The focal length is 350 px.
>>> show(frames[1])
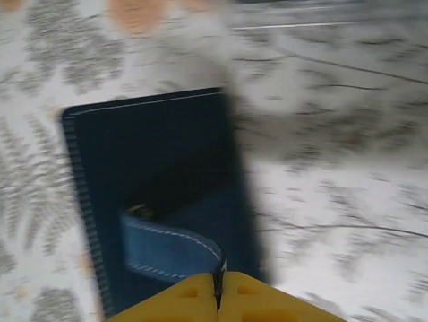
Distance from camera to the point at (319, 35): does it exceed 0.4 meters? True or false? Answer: false
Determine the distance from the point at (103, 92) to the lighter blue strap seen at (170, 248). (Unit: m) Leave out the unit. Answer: 0.12
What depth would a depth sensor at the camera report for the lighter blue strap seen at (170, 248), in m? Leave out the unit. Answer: 0.12
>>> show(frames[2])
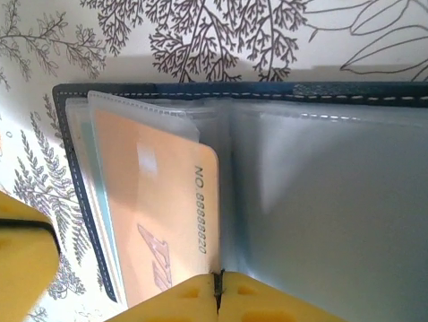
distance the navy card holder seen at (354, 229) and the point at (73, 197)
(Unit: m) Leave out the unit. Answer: 0.13
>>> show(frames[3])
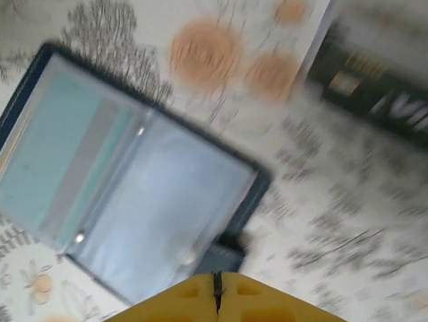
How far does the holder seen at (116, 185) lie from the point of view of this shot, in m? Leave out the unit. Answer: 0.19
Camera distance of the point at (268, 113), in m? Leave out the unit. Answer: 0.19
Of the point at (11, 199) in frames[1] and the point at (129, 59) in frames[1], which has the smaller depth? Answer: point at (129, 59) in frames[1]
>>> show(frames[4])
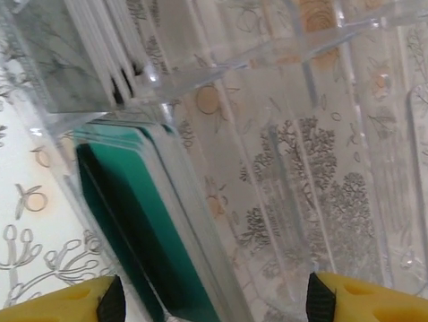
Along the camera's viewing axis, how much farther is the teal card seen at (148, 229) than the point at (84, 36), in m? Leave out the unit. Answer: 0.04
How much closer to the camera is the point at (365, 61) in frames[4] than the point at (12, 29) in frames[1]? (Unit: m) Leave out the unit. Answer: 0.05
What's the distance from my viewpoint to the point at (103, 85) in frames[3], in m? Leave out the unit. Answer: 0.20
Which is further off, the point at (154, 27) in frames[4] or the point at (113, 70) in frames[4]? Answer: point at (154, 27) in frames[4]
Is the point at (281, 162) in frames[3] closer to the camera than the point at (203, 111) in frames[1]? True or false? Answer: false
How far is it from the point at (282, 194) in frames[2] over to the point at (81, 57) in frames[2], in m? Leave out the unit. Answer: 0.09
